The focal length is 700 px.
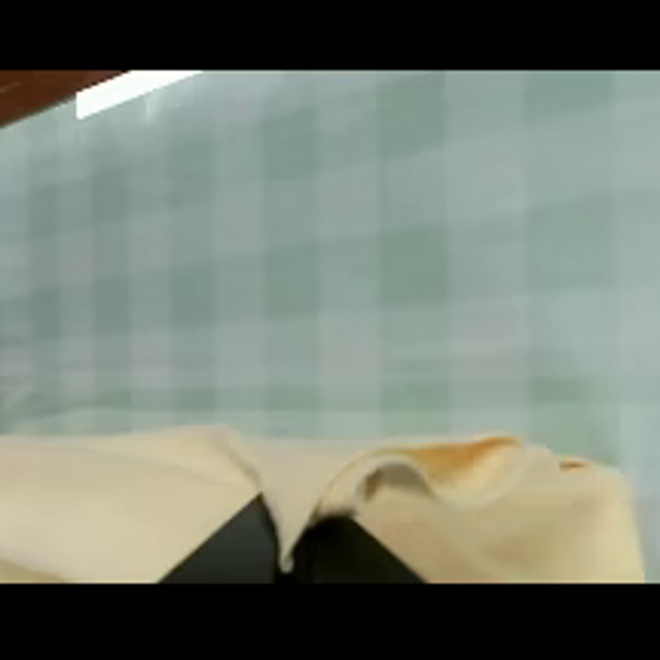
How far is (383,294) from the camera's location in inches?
15.26

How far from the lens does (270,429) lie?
0.423 m

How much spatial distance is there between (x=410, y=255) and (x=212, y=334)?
5.71 inches

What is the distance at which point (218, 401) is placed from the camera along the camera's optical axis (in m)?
0.446

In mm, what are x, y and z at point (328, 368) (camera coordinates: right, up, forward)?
(-1, -22, 404)

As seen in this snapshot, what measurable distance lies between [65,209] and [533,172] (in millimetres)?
355

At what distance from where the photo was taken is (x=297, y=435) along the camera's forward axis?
16.13 inches

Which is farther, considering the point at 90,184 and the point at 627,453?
the point at 90,184

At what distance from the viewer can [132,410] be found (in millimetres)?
487

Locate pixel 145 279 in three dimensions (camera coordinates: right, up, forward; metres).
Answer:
(-0.130, 0.036, 0.487)

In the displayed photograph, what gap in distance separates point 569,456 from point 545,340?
5.5 centimetres

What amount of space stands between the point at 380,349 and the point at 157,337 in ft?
0.568

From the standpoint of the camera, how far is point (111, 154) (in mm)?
510

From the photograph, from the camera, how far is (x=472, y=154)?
1.207 feet

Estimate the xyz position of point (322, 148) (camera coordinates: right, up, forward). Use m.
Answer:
(-0.005, 0.106, 0.415)

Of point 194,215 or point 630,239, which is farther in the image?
point 194,215

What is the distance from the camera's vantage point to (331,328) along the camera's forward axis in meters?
0.404

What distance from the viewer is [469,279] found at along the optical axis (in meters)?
0.363

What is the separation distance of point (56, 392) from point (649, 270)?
418mm

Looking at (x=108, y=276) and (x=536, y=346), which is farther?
(x=108, y=276)

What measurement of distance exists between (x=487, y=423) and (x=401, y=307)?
0.252 ft
